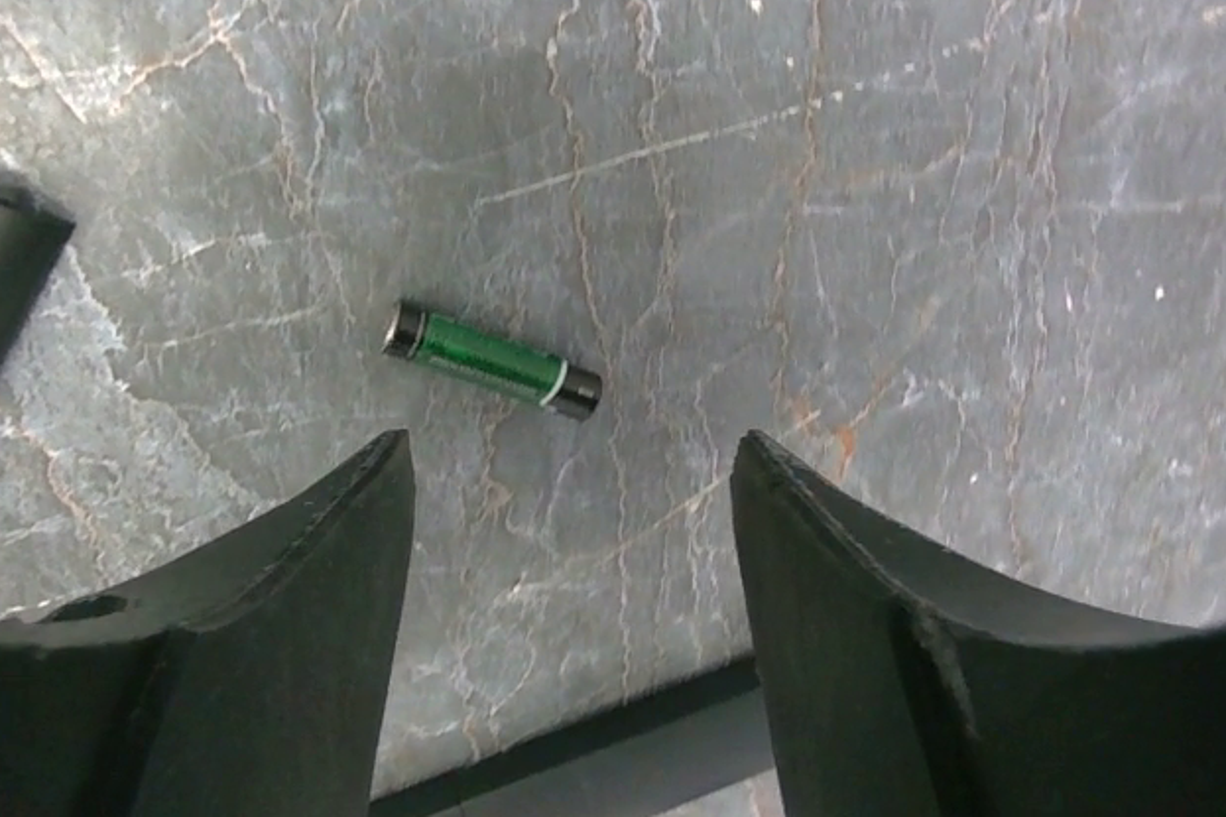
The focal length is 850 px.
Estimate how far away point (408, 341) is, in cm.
15.3
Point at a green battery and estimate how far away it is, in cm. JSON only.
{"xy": [492, 361], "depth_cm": 15.7}
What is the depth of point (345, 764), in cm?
10.4
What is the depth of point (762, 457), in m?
0.126
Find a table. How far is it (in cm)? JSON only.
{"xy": [1032, 168], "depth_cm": 17.8}
